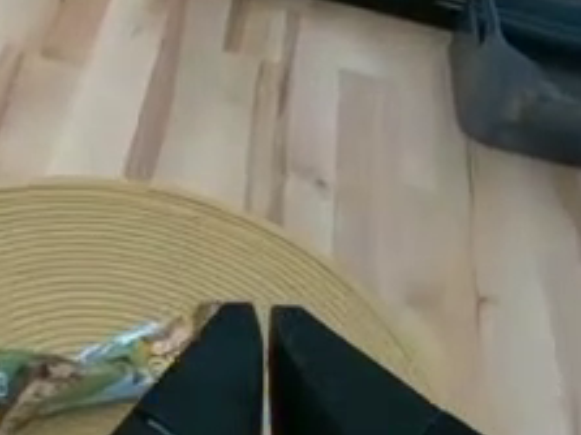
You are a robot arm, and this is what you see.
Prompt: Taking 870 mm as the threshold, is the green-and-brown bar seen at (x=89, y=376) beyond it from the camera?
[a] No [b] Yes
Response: [a]

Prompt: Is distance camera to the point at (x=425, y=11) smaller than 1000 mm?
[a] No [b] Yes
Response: [b]

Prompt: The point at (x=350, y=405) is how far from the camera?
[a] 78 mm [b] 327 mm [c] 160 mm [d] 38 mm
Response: [a]

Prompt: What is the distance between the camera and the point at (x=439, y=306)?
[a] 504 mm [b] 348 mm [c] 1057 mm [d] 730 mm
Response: [a]

